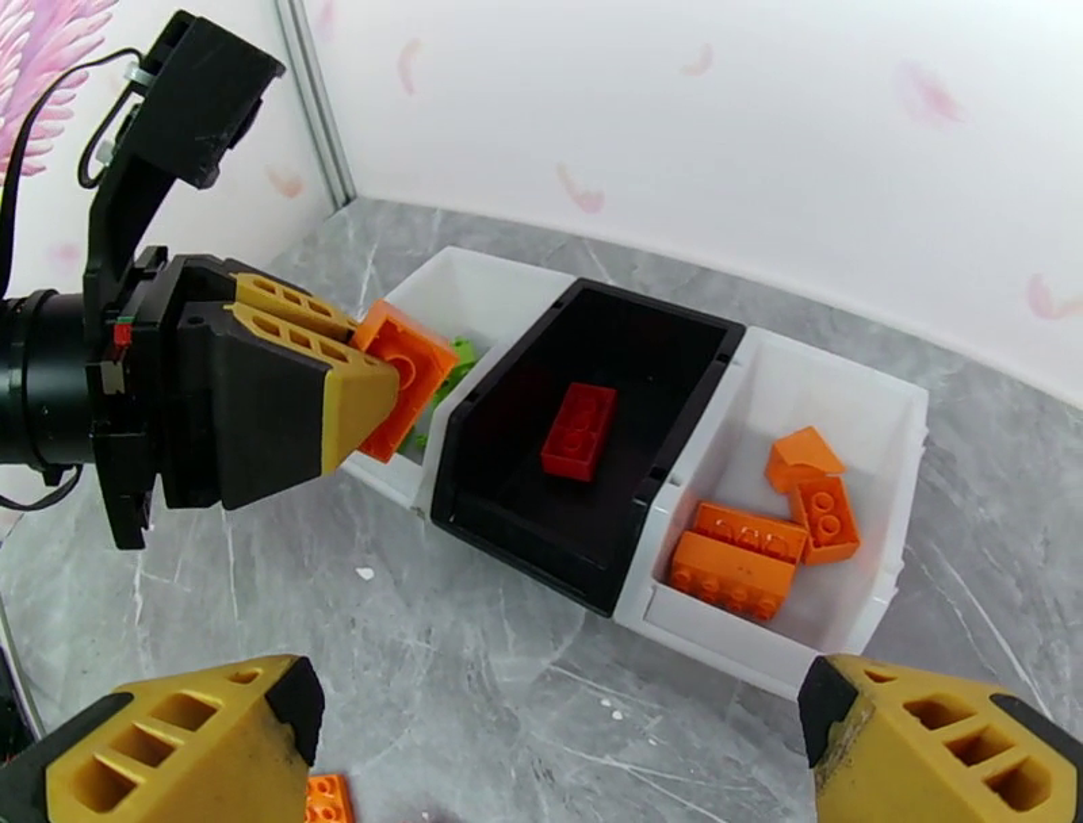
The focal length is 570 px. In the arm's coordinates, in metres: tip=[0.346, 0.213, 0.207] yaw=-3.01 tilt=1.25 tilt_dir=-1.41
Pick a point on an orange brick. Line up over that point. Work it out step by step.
Orange brick: pixel (821, 509)
Spot straight below the gripper: (603, 792)
Error right in the picture ≈ 0.133 m
Error up in the picture ≈ 0.139 m
Picture right, in the arm's axes = (cos(yaw), sin(yaw)) = (cos(-3.01), sin(-3.01)) = (-0.991, -0.131)
Picture up, in the arm's axes = (-sin(yaw), cos(yaw)) = (0.131, -0.991)
Move = error right * picture right + error up * picture up = 0.133 * (-0.991, -0.131) + 0.139 * (0.131, -0.991) = (-0.114, -0.155) m
Target = tip + move = (0.346, 0.213) + (-0.114, -0.155) = (0.232, 0.058) m
Distance to move = sqrt((-0.114)^2 + (-0.155)^2) = 0.192 m
Already lined up (within 0.02 m)? 0.192 >= 0.02, so no
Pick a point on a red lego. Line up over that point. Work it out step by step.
Red lego: pixel (577, 435)
Spot straight below the gripper: (603, 792)
Error right in the picture ≈ -0.005 m
Error up in the picture ≈ 0.212 m
Picture right, in the arm's axes = (cos(yaw), sin(yaw)) = (cos(-3.01), sin(-3.01)) = (-0.991, -0.131)
Picture up, in the arm's axes = (-sin(yaw), cos(yaw)) = (0.131, -0.991)
Move = error right * picture right + error up * picture up = -0.005 * (-0.991, -0.131) + 0.212 * (0.131, -0.991) = (0.033, -0.209) m
Target = tip + move = (0.346, 0.213) + (0.033, -0.209) = (0.379, 0.004) m
Distance to move = sqrt(0.033^2 + (-0.209)^2) = 0.212 m
Already lined up (within 0.02 m)? 0.212 >= 0.02, so no
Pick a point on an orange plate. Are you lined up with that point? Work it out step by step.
Orange plate: pixel (423, 358)
Spot straight below the gripper: (603, 792)
Error right in the picture ≈ -0.048 m
Error up in the picture ≈ 0.116 m
Picture right, in the arm's axes = (cos(yaw), sin(yaw)) = (cos(-3.01), sin(-3.01)) = (-0.991, -0.131)
Picture up, in the arm's axes = (-sin(yaw), cos(yaw)) = (0.131, -0.991)
Move = error right * picture right + error up * picture up = -0.048 * (-0.991, -0.131) + 0.116 * (0.131, -0.991) = (0.063, -0.109) m
Target = tip + move = (0.346, 0.213) + (0.063, -0.109) = (0.409, 0.104) m
Distance to move = sqrt(0.063^2 + (-0.109)^2) = 0.126 m
Lined up (within 0.02 m)? 0.126 >= 0.02, so no
